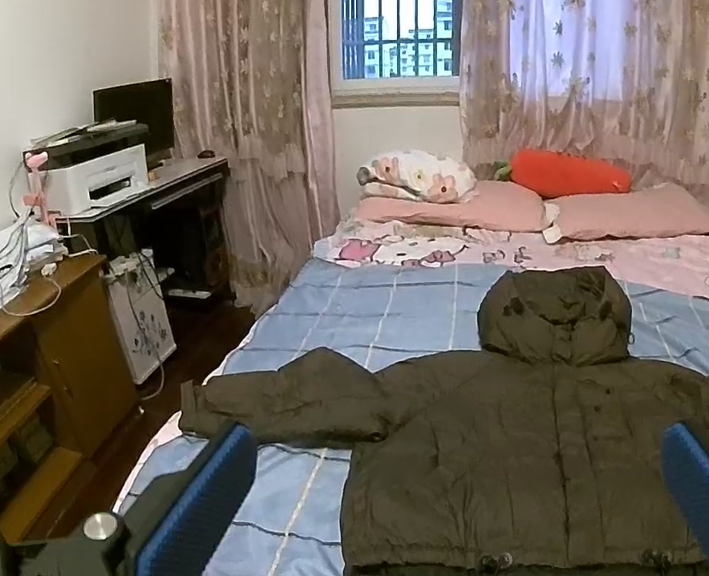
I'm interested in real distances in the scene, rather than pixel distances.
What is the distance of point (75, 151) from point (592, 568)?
5.696 ft

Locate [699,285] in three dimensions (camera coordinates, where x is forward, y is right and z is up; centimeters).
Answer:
(113.2, 95.3, 0.6)

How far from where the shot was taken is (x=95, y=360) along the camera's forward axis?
143.7 cm

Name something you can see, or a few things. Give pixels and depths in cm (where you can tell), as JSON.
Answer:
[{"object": "blue checked sheet", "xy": [329, 334]}, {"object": "olive hooded jacket", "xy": [537, 456], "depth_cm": 65.3}]

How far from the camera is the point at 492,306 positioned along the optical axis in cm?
97.1

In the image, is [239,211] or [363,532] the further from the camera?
[239,211]

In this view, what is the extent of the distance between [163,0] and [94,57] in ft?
1.557

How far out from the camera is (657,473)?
0.563 metres

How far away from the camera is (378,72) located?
6.828 feet

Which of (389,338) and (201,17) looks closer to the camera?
(389,338)

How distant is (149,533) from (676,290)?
1388 mm

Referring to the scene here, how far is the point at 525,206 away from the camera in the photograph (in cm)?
169.2

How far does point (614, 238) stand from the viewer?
1.510 metres

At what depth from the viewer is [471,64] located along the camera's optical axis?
1768 millimetres

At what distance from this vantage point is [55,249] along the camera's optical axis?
55.83 inches

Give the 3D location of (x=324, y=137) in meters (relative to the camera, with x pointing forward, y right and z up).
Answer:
(2.081, -0.146, 0.648)

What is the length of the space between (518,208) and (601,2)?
3.043ft

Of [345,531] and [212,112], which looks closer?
[345,531]
